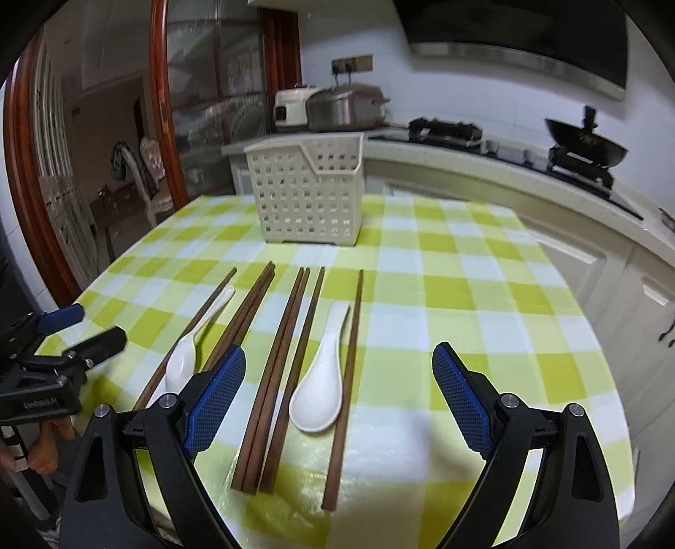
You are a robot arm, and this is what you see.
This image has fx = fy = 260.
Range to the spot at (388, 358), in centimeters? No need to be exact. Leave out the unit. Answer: 22
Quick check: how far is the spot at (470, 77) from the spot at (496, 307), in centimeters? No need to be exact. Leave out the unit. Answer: 105
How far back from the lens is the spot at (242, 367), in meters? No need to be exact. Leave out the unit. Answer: 0.11
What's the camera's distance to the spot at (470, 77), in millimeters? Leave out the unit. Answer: 728
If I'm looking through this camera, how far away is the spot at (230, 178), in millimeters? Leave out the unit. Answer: 1323
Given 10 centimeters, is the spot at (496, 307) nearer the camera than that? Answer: No.
